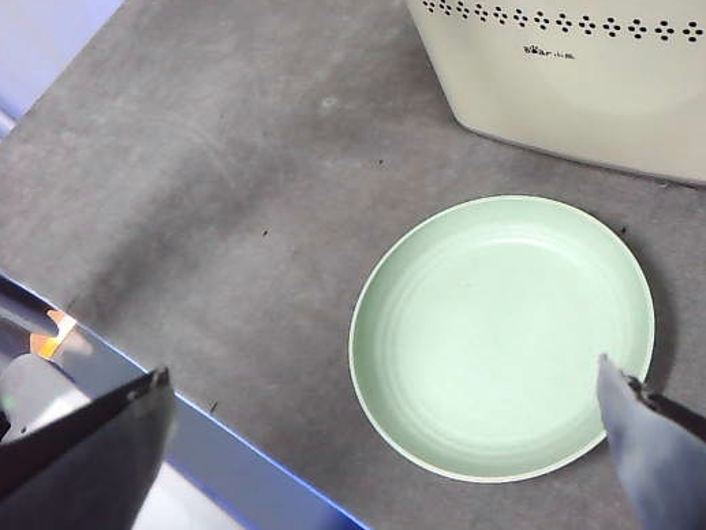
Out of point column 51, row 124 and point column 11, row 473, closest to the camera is point column 11, row 473.
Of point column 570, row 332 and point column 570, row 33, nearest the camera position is point column 570, row 33.
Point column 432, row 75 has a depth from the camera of 566 mm.
